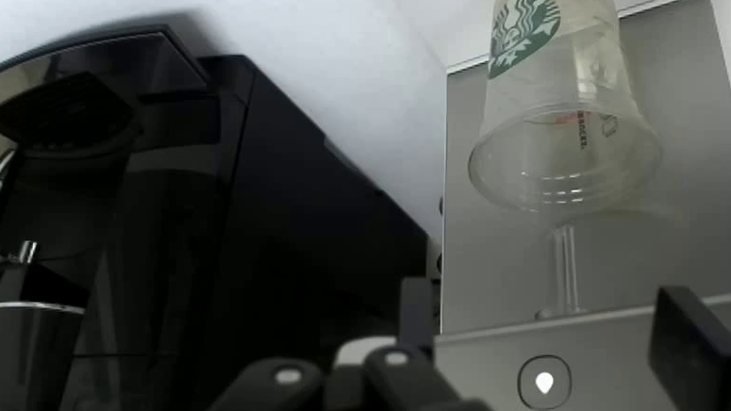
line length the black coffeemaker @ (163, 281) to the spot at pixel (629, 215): 11 inches.
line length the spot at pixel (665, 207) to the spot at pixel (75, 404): 14 inches.
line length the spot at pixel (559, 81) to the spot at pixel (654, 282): 5 inches.
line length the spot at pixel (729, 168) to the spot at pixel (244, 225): 12 inches.
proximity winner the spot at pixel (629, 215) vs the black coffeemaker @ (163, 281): The spot at pixel (629, 215).
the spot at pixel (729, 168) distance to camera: 14 inches.
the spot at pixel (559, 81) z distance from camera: 13 inches.
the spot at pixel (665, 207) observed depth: 14 inches.
